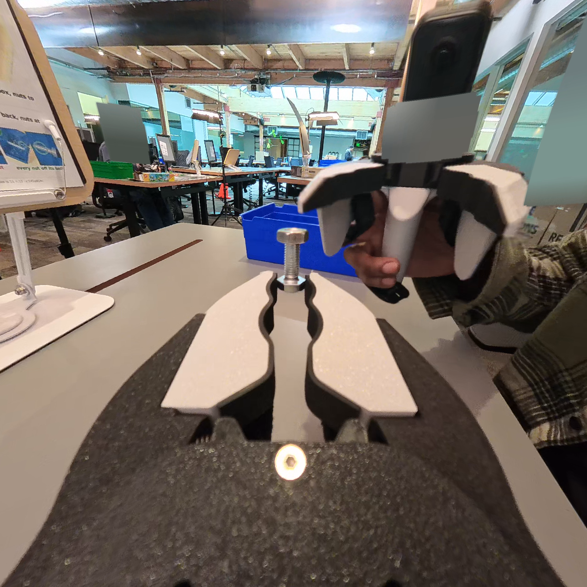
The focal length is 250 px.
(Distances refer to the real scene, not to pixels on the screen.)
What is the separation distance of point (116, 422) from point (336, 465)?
2.05 inches

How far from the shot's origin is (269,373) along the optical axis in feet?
0.238

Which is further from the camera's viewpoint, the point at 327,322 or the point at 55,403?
the point at 55,403

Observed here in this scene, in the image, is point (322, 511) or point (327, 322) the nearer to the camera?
point (322, 511)

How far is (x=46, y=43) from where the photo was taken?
415.5 cm

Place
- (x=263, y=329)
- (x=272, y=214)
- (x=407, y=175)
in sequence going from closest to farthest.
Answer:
(x=263, y=329), (x=407, y=175), (x=272, y=214)

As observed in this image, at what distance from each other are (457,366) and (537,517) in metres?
0.150

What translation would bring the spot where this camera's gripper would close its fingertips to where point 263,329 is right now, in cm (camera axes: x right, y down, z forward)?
(-1.0, 2.3, -5.6)

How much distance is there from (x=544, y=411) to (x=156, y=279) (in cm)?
56.6

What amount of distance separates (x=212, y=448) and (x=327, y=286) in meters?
0.078

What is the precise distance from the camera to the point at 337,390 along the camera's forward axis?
68mm

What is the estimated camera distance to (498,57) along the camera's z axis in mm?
3428

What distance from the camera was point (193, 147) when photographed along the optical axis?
2765mm

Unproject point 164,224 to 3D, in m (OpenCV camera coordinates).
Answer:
(-1.531, -0.817, 2.919)

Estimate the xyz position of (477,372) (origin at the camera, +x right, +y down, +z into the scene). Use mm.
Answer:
(221, 95, 296)

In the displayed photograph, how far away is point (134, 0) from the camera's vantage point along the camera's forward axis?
3.216 metres

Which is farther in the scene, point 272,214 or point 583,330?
point 272,214

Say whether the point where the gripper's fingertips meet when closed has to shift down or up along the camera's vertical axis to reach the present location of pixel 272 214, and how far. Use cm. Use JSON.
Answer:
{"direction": "up", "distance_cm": 21.6}

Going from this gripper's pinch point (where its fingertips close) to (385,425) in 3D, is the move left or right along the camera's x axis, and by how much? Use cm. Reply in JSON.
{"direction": "right", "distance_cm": 2.3}

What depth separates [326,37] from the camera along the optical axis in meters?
3.374

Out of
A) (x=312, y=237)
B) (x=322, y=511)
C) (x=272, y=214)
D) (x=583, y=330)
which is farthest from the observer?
(x=272, y=214)

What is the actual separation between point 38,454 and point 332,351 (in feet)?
0.844

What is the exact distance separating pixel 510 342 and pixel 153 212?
3151 mm

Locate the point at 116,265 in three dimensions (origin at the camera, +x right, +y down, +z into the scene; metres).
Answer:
(-0.362, -0.056, 0.503)

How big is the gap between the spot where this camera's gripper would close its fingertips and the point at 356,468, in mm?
105

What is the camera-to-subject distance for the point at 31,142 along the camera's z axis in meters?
0.290

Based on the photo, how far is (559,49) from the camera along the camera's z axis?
286.2 centimetres
